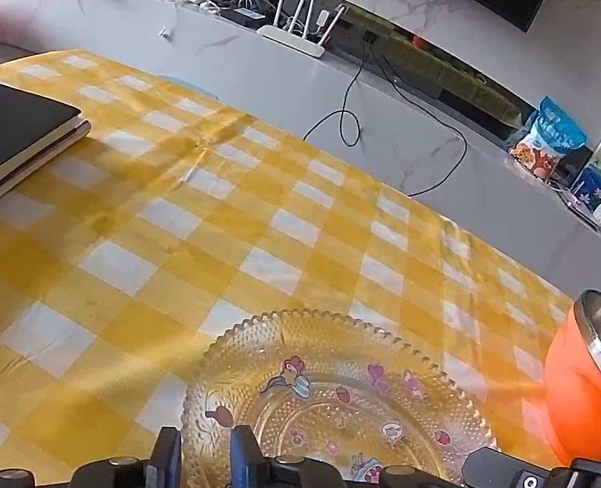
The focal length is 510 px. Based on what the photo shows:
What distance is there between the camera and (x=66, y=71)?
14.40 inches

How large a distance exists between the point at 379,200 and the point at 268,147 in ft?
0.31

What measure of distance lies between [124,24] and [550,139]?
4.271ft

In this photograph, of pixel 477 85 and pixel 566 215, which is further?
pixel 477 85

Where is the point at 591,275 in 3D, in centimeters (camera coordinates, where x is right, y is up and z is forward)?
(90.9, -6.1, 138.4)

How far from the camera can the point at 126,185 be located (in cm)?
26.2

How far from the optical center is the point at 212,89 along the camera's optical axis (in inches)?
53.53

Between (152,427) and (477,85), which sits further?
(477,85)

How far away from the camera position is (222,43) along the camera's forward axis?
130.5cm

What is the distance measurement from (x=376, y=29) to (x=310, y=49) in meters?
0.27

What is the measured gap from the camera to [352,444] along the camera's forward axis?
0.18 metres

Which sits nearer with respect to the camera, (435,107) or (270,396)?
(270,396)

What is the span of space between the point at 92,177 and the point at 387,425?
0.19 metres

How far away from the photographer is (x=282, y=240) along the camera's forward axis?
0.922 ft

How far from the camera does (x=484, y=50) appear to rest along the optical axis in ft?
4.60

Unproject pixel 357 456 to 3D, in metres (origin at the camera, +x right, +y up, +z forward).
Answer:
(0.023, -0.077, 0.175)

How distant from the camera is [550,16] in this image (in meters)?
1.29

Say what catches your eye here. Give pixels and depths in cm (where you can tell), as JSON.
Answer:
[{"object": "clear glass plate", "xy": [345, 409]}, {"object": "orange steel-lined bowl", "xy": [596, 409], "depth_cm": 20.6}]
